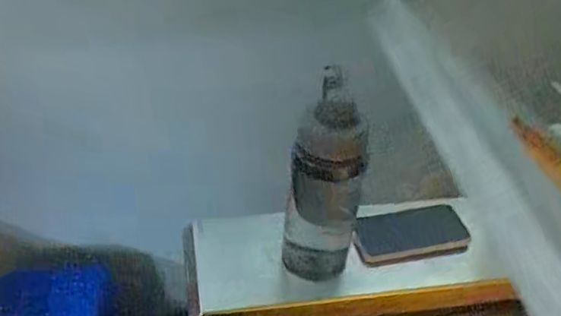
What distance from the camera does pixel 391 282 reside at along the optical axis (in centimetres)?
75.4

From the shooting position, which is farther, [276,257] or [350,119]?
[276,257]

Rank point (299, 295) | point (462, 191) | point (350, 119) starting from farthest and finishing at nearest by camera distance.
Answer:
point (462, 191)
point (299, 295)
point (350, 119)

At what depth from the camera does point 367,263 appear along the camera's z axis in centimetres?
78.1

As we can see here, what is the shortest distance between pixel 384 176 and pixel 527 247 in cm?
27.2

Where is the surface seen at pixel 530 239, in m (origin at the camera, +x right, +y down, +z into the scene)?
(0.385, 0.126, 0.891)

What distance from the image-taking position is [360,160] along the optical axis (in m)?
0.655

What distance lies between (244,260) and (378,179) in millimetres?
227

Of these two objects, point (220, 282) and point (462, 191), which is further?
point (462, 191)

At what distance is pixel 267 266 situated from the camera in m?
0.736

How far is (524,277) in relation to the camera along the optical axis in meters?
0.926

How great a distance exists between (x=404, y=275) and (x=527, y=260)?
271 millimetres

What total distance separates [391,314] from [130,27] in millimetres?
514

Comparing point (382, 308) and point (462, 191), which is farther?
point (462, 191)

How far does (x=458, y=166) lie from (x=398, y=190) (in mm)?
91

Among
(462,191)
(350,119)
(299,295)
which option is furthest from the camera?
(462,191)

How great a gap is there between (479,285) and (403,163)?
190 millimetres

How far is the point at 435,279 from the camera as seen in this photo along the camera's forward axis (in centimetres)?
75.7

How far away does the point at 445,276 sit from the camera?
0.762 m

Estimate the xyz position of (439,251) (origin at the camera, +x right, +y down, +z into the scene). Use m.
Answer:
(0.220, 0.128, 0.799)

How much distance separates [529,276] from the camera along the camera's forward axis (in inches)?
36.38

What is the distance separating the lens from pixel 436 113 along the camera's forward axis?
2.350 ft

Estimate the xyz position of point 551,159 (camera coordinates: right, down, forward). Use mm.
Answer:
(371, 3, 793)
